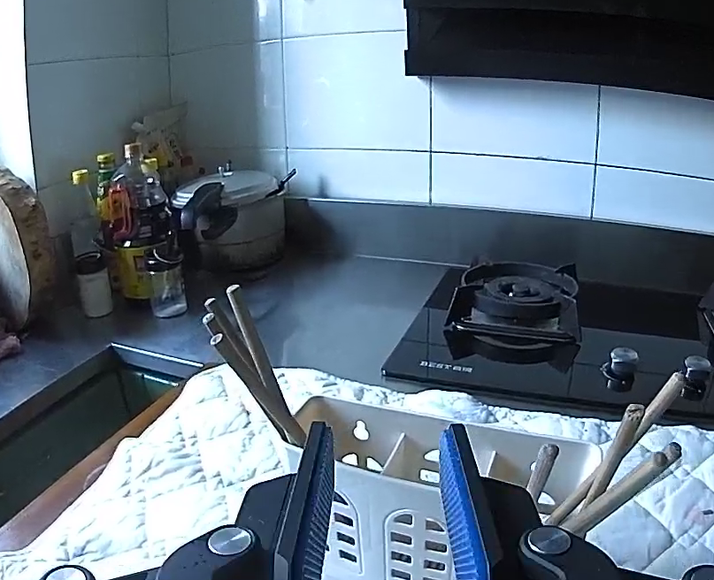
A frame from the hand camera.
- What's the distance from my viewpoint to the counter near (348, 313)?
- 90.6cm.
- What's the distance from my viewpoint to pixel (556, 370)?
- 70.0cm.
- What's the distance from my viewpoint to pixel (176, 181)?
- 116.4cm.
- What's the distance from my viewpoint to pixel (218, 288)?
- 100.6cm.
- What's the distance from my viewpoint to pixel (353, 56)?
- 105.3cm.
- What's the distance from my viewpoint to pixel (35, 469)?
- 67.2cm.
